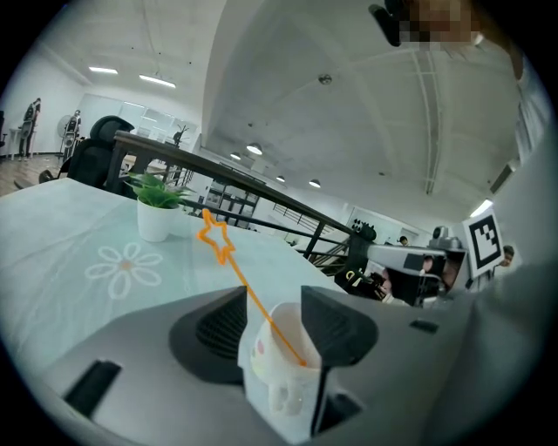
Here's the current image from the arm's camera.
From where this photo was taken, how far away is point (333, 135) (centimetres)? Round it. It's 313 cm away.
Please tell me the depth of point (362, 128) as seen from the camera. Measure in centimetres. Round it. It's roughly 239 cm from the lens.
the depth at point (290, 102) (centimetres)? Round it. I'd say 252 cm.
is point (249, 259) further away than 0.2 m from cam Yes
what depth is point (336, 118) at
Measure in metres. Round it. The camera is 2.48 m from point (336, 118).
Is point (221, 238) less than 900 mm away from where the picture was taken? Yes
